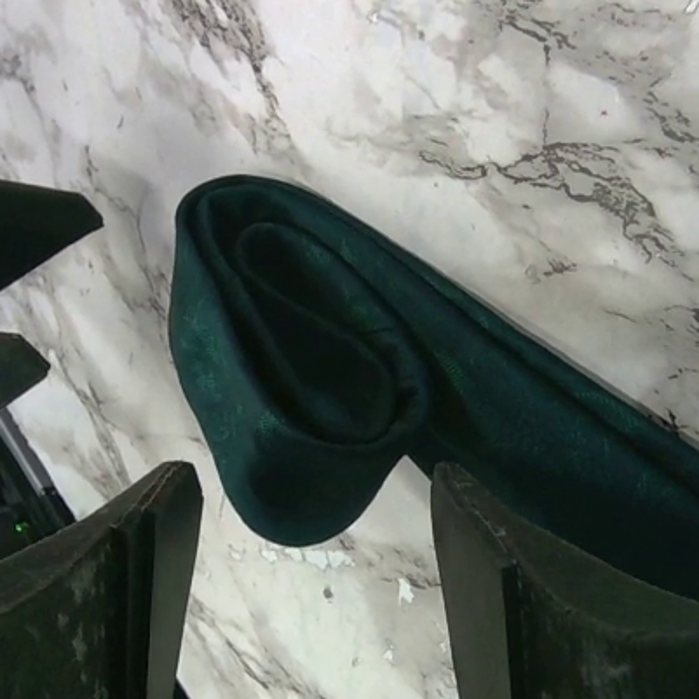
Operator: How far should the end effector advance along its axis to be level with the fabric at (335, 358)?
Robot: Still 1.3 in.
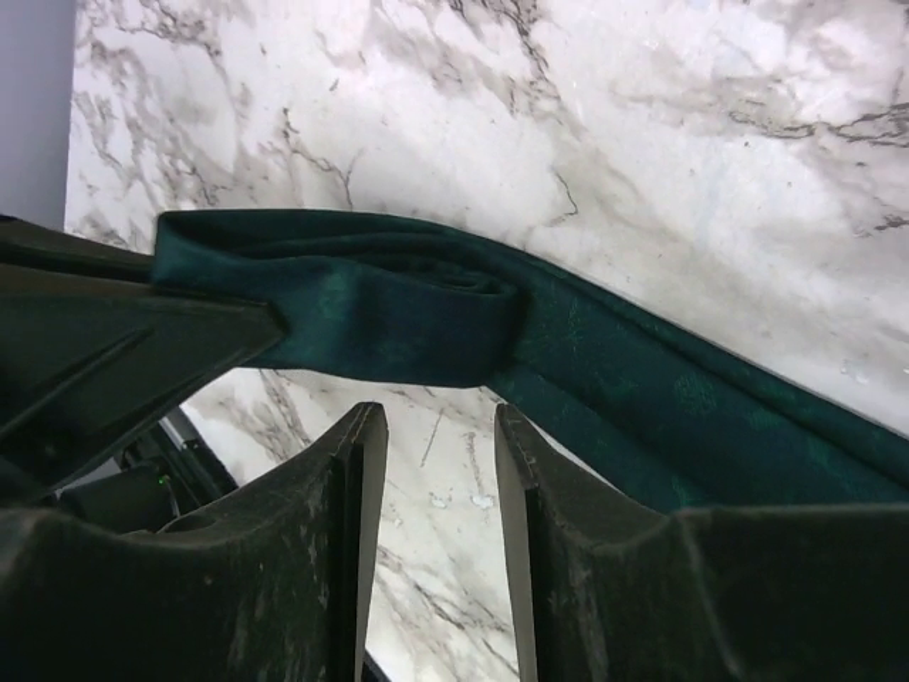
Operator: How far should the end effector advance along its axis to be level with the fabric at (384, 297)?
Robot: Still 1.5 in.
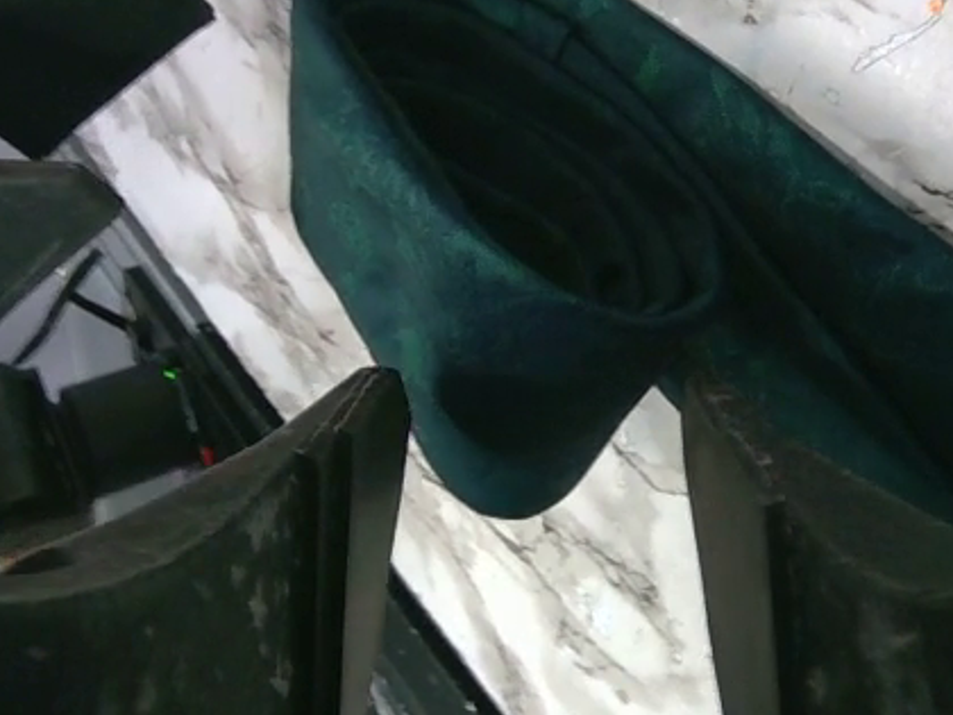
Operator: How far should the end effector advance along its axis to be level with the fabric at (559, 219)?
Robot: Still 1.7 in.
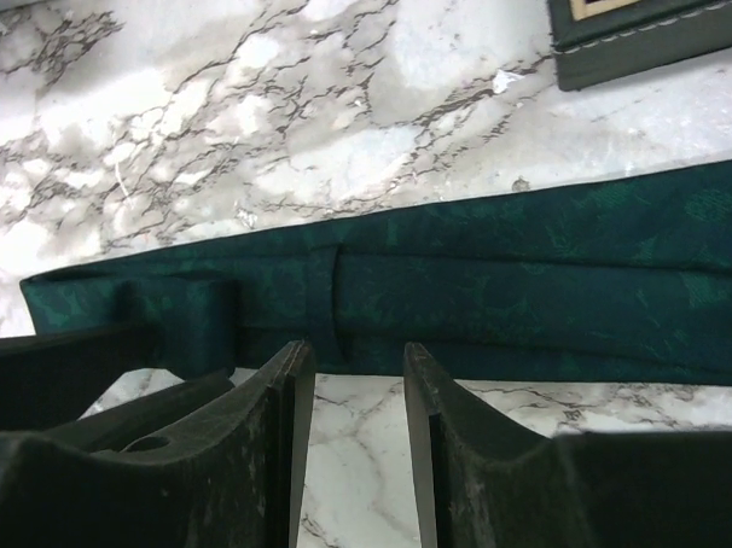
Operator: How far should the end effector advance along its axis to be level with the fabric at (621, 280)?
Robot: Still 0.8 in.
